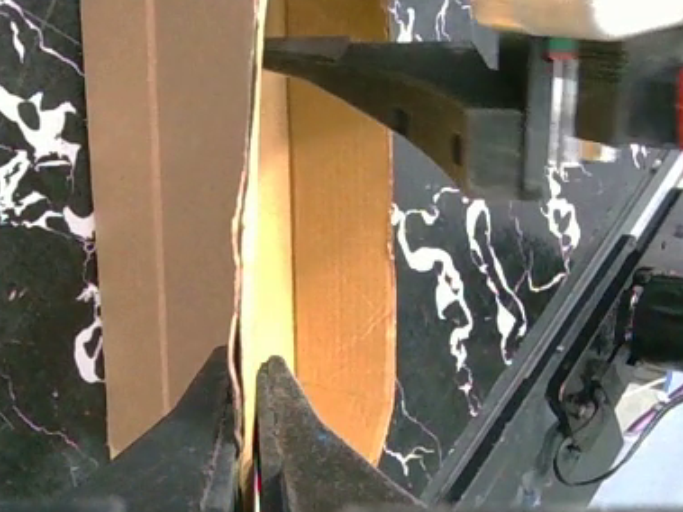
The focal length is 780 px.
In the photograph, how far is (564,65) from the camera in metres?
0.167

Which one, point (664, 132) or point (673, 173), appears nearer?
point (664, 132)

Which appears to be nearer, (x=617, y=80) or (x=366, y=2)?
(x=617, y=80)

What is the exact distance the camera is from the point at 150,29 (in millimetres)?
207

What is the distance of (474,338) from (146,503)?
369mm

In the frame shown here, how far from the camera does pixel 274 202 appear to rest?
30.2cm

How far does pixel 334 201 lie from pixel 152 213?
0.095 m

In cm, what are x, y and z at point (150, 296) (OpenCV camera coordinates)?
(-5.7, 1.2, 22.6)

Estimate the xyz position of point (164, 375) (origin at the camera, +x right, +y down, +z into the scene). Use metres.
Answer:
(-0.052, 0.035, 0.225)

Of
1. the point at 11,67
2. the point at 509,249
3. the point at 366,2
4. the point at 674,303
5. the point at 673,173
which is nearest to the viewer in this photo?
the point at 11,67

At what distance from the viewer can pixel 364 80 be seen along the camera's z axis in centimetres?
21.2

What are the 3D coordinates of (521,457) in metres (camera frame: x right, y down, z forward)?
(0.109, 0.123, 0.489)

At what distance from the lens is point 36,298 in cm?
24.9

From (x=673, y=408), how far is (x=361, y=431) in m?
0.420

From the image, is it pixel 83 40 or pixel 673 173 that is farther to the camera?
pixel 673 173

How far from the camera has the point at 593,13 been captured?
0.109 metres

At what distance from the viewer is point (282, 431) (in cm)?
9.9

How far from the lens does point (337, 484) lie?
8.3cm

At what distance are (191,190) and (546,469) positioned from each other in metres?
0.392

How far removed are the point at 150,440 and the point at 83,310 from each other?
0.179 m

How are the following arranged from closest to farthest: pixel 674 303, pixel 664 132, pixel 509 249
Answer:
pixel 664 132, pixel 509 249, pixel 674 303

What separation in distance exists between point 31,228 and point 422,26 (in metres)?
0.208

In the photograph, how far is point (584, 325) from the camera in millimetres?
520
